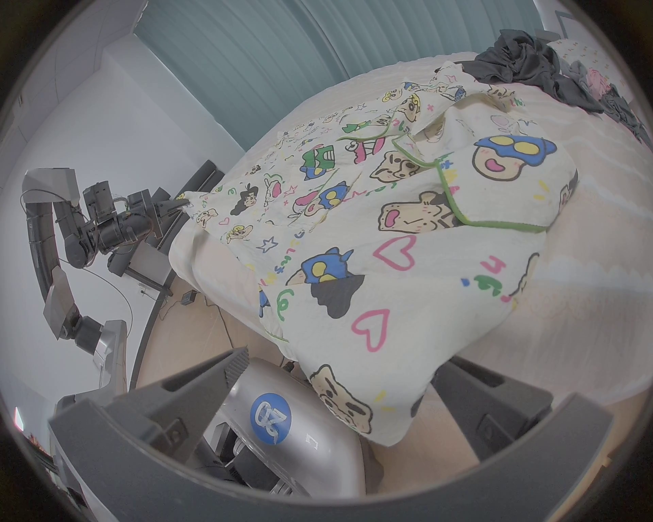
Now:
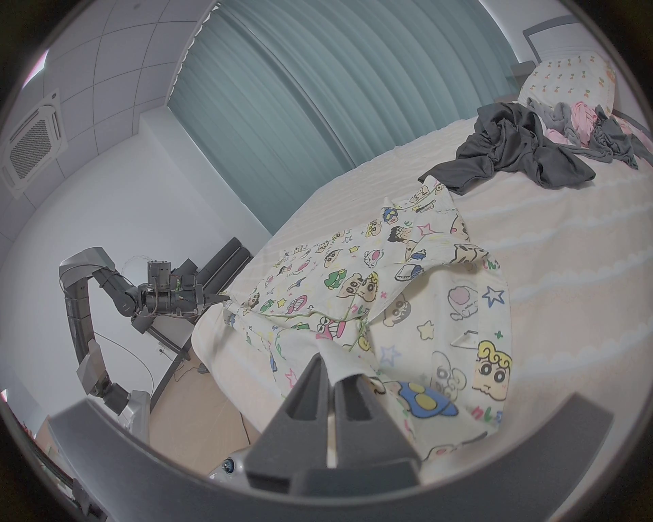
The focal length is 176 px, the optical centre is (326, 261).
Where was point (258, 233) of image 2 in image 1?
[235, 153]
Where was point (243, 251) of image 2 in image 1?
[218, 174]
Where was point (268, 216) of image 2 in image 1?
[246, 136]
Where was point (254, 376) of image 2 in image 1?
[256, 227]
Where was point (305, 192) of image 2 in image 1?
[290, 105]
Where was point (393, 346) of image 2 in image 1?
[452, 140]
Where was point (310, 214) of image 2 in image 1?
[302, 114]
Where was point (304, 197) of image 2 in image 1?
[289, 112]
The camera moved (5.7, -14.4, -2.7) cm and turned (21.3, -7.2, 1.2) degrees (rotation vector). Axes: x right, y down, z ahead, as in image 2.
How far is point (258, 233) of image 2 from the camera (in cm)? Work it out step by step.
Same point in image 1: (235, 153)
Lens distortion: too large to triangulate
Depth by eye ≈ 261.9 cm
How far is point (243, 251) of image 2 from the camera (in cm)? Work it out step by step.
Same point in image 1: (218, 174)
Lens distortion: too large to triangulate
Depth by eye ≈ 231.7 cm
